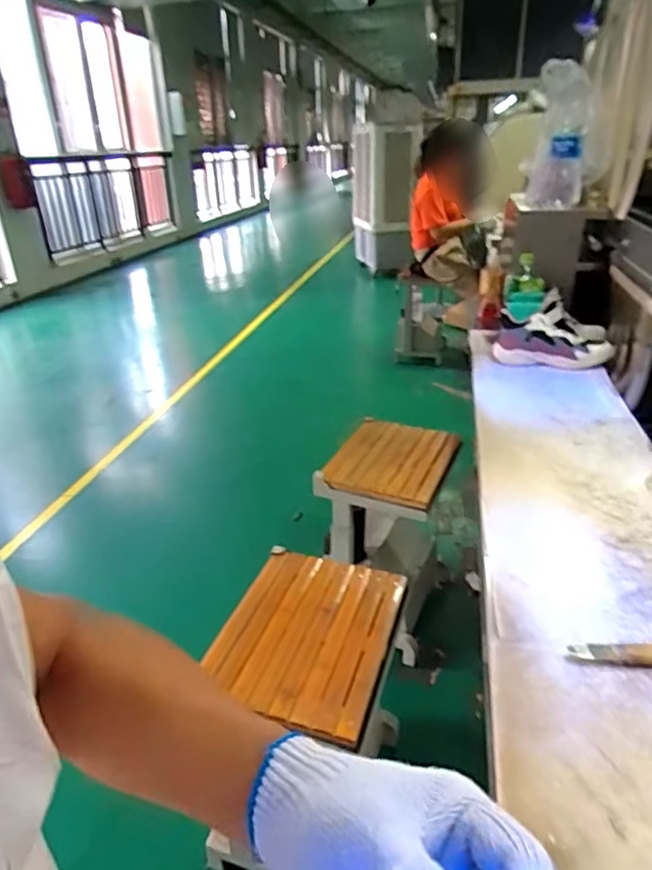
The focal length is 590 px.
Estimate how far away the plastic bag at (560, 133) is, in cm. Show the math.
Edges: (577, 62), (559, 209)
Actual span ≈ 37.4 cm
Span in pixels = √((577 − 559)² + (209 − 62)²) = 148 px
Distance from the camera = focal length × actual span / span in pixels = 590 × 37.4 / 148 = 149.1 cm
